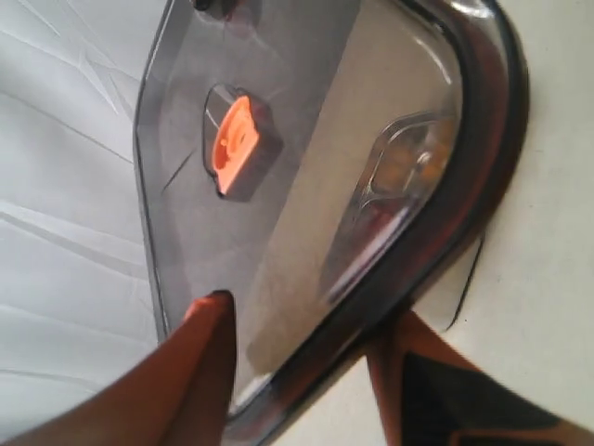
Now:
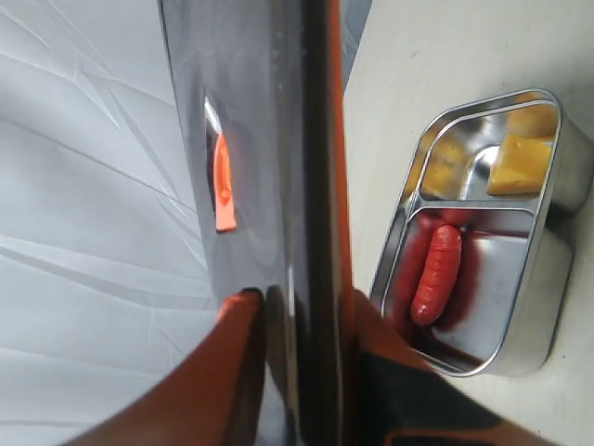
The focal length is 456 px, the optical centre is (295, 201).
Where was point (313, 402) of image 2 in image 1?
on the gripper
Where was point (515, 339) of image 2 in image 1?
[424, 301]
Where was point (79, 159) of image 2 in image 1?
[78, 138]
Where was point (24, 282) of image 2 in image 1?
[20, 245]
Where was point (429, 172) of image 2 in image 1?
[381, 170]
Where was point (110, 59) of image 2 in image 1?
[113, 50]
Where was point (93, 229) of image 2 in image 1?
[86, 202]
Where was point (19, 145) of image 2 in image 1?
[24, 121]
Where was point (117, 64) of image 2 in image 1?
[119, 55]
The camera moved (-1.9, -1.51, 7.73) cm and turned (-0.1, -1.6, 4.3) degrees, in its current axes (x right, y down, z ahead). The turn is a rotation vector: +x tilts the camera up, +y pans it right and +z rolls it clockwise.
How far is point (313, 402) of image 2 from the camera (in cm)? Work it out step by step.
Match in image 1: it moves with the camera, so can't triangulate
Estimated depth ≈ 7.7 cm
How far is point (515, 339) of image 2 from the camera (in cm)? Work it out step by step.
Match in image 1: (424, 301)
Lens distortion: small
With the camera's turn undone = (424, 301) rotated by (0.1, 1.6, -4.3) degrees = (445, 291)
Parallax in x = 445 - 515 = -70 px
Pixels from centre = 445 - 295 = 150 px
Depth = (focal length * move right - pixels from centre * move ahead) / parallax = (456 * (-1.9) - 150 * 7.73) / (-70) = (-866.4 - 1159.5) / (-70) = -2025.9 / (-70) = 28.9 cm
